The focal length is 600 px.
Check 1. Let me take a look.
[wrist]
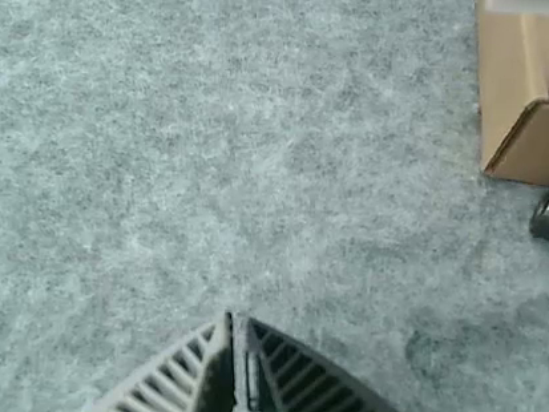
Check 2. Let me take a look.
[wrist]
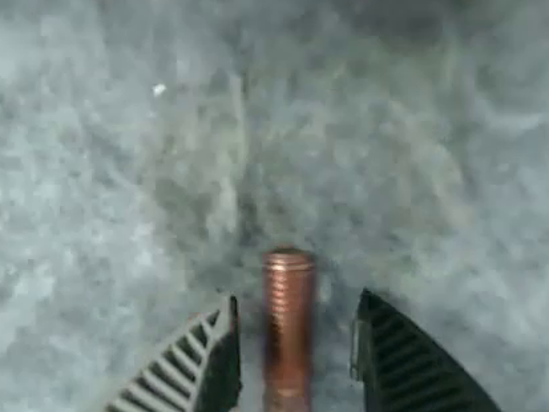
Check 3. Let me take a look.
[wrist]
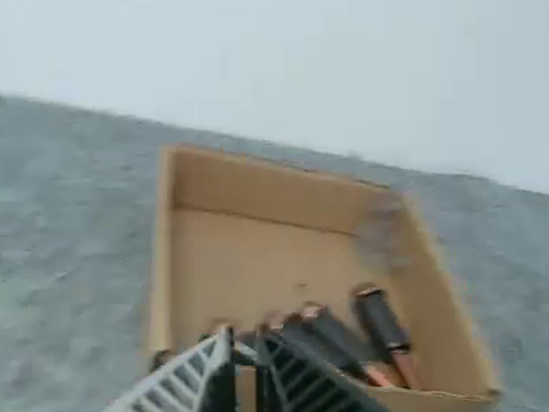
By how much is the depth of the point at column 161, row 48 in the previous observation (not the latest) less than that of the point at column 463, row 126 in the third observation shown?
37.8 cm
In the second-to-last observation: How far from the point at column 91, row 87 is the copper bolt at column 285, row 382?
Approximately 6.5 cm
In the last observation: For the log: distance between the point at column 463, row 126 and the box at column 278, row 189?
Approximately 21.6 cm
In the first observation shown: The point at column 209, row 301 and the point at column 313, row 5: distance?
Approximately 13.2 cm
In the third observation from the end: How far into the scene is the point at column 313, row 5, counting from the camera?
Approximately 24.6 cm
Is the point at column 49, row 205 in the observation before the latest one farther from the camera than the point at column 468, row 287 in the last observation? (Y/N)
N
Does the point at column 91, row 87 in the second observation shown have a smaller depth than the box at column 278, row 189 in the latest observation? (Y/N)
Y
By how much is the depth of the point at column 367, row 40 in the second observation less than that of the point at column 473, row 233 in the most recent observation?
30.3 cm
